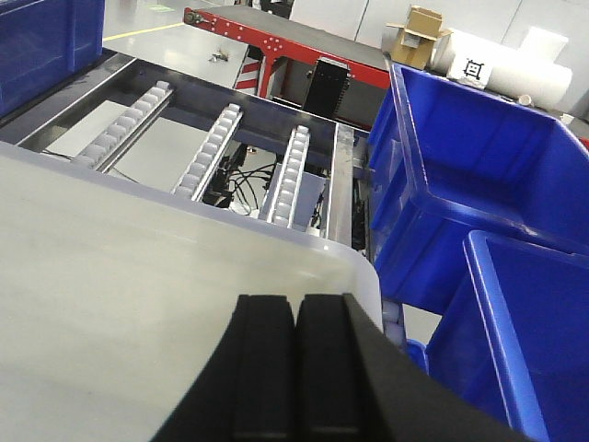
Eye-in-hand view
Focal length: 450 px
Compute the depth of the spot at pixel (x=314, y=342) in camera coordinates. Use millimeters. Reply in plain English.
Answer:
The spot at pixel (x=314, y=342) is at a depth of 100 millimeters.
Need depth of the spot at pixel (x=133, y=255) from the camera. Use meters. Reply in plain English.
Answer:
From where the picture was taken, the spot at pixel (x=133, y=255) is about 0.282 meters away.
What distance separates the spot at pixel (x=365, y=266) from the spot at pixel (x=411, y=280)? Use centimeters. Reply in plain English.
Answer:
The direct distance between the spot at pixel (x=365, y=266) and the spot at pixel (x=411, y=280) works out to 28.3 centimeters.
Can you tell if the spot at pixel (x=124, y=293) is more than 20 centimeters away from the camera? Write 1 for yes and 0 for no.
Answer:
1
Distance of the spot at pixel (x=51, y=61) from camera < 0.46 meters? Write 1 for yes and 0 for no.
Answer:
0
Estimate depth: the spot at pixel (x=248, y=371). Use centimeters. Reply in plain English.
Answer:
In camera coordinates, the spot at pixel (x=248, y=371) has a depth of 8.8 centimeters.
